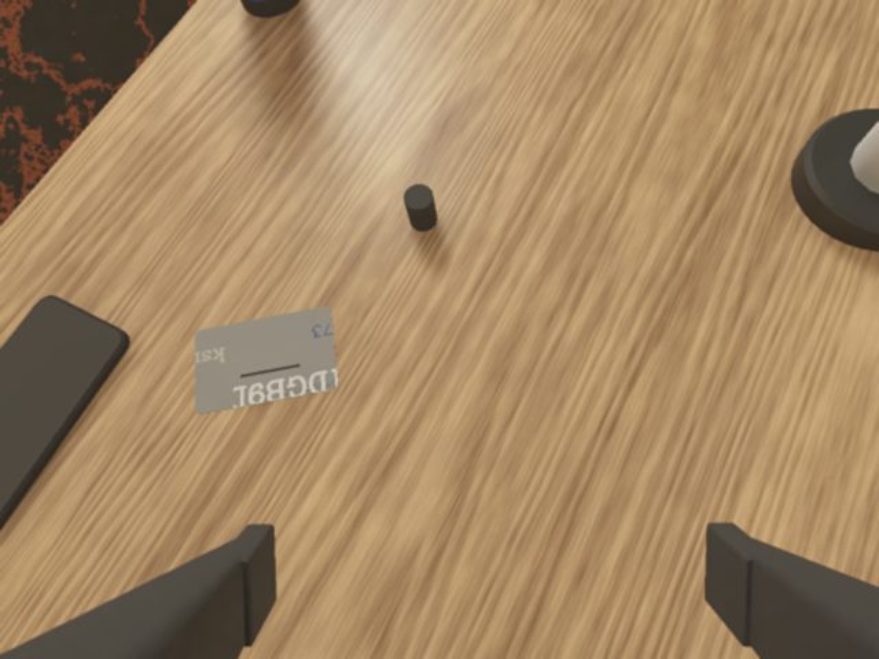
1. With depth held fixed, what translation aligns the gripper with the cap? No need to be exact.
1 in left, 4 in up.
2. With depth held fixed, what translation aligns the gripper with the card? No need to be exact.
5 in left, 1 in up.
3. With depth held fixed, what translation aligns the gripper with the phone? No need to be exact.
10 in left, 0 in up.
4. With depth held fixed, what translation aligns the gripper with the spot at (875, 367)? No need to be exact.
9 in right, 1 in up.
5. With depth held fixed, what translation aligns the gripper with the spot at (830, 286)? No need to be exact.
8 in right, 3 in up.
6. With depth held fixed, what translation aligns the gripper with the spot at (565, 214)? No need to be exact.
3 in right, 4 in up.
